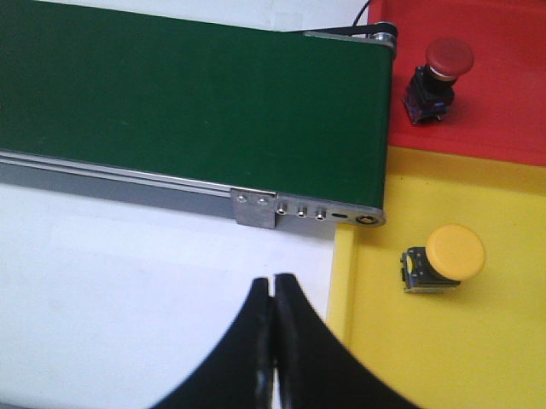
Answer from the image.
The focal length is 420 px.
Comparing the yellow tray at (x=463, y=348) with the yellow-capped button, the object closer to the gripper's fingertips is the yellow-capped button.
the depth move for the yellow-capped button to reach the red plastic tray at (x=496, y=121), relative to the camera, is farther
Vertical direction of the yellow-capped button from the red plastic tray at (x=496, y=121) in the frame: down
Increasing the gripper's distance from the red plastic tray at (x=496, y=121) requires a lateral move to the left.
